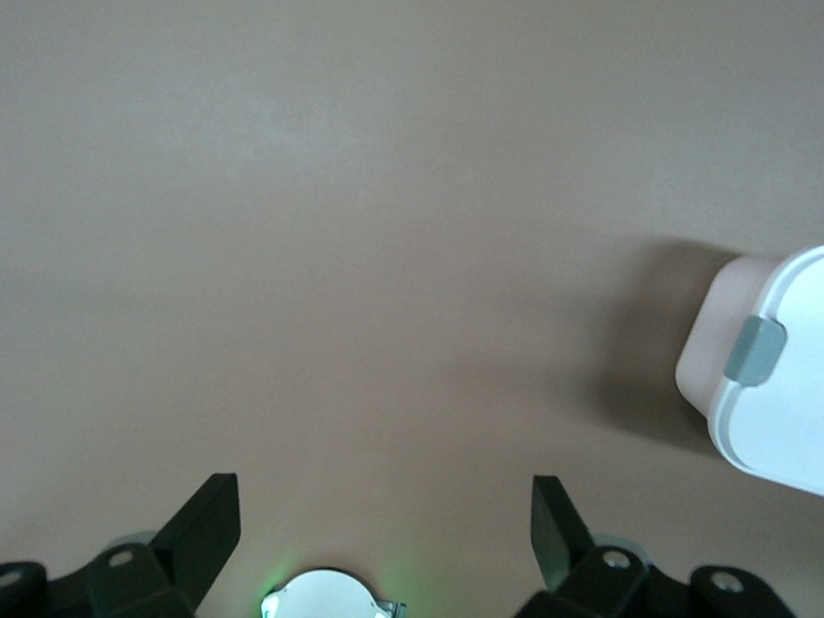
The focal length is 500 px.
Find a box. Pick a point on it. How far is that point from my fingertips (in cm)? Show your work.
Where the fingertips would meet: at (384, 503), depth ≈ 16.4 cm
Box: at (760, 374), depth ≈ 46.7 cm
Ahead = object depth − fingertip depth = 46.7 − 16.4 = 30.3 cm
Right of the fingertips ≈ 33.6 cm
Down from the fingertips ≈ -0.6 cm
Straight-line distance = √(ahead² + right² + down²) = √(30.3² + 33.6² + (-0.6)²) = 45.2 cm
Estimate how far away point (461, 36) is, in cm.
55.6
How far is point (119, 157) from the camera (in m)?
0.591
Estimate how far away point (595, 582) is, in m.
0.097
